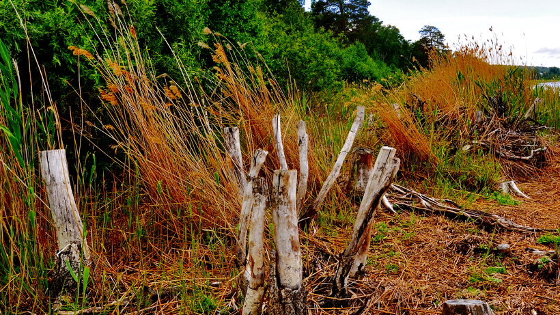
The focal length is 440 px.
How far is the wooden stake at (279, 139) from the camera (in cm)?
264.8
